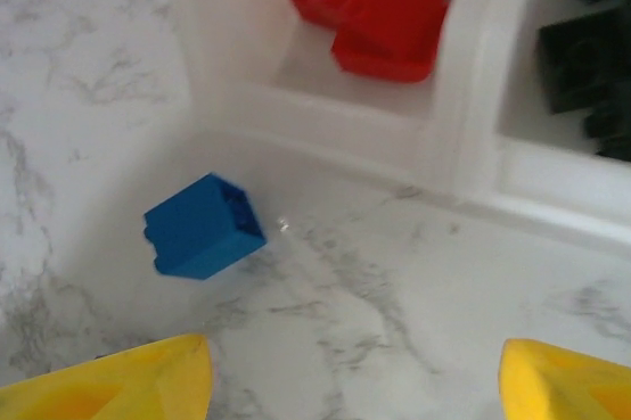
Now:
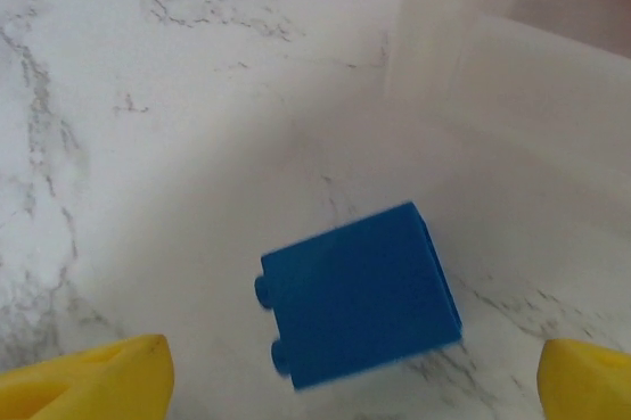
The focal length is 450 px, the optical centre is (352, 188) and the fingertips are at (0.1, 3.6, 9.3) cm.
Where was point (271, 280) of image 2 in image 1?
[151, 227]
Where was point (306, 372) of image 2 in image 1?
[169, 262]
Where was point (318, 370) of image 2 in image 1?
[175, 260]
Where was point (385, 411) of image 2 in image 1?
[231, 298]
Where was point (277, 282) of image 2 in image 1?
[153, 226]
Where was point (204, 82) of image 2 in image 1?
[120, 135]
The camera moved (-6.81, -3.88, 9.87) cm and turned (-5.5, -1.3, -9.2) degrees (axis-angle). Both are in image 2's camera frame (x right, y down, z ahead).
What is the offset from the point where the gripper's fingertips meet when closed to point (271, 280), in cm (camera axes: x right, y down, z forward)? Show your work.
In image 1: (151, 227)
Lens distortion: small
With the camera's turn undone = (151, 227) rotated by (5.5, 1.3, 9.2) degrees = (163, 152)
Shift in y = 152 − 280 = -128 px
Pixels from centre = 152 − 188 = -36 px
Depth = (focal length × move down − pixels from centre × move ahead) / shift = (450 × (-3.88) − (-36) × 9.87) / (-128) = (-1746 − (-355.32)) / (-128) = -1390.68 / (-128) = 10.9 cm
Right of the camera = (x − centre x) × depth / focal length = (271 − 352) × 10.9 / 450 = -2.0 cm
Down from the camera = (y − centre y) × depth / focal length = (280 − 188) × 10.9 / 450 = 2.2 cm
From the fingertips = (right, down, depth) − fingertips = (-2.0, 2.2, 10.9) − (0.1, 3.6, 9.3) = (-2.1, -1.4, 1.6) cm
If I closed now, would that point be between the fingertips? no
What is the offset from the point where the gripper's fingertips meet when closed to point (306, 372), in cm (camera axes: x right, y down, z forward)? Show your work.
In image 1: (169, 262)
Lens distortion: small
With the camera's turn undone = (169, 262) rotated by (5.5, 1.3, 9.2) degrees = (176, 189)
Shift in y = 189 − 372 = -183 px
Pixels from centre = 189 − 188 = 1 px
Depth = (focal length × move down − pixels from centre × move ahead) / shift = (450 × (-3.88) − 1 × 9.87) / (-183) = (-1746 − 9.87) / (-183) = -1755.87 / (-183) = 9.6 cm
Right of the camera = (x − centre x) × depth / focal length = (306 − 352) × 9.6 / 450 = -1.0 cm
Down from the camera = (y − centre y) × depth / focal length = (372 − 188) × 9.6 / 450 = 3.9 cm
From the fingertips = (right, down, depth) − fingertips = (-1.0, 3.9, 9.6) − (0.1, 3.6, 9.3) = (-1.1, 0.3, 0.3) cm
If I closed now, would that point be between the fingertips? yes
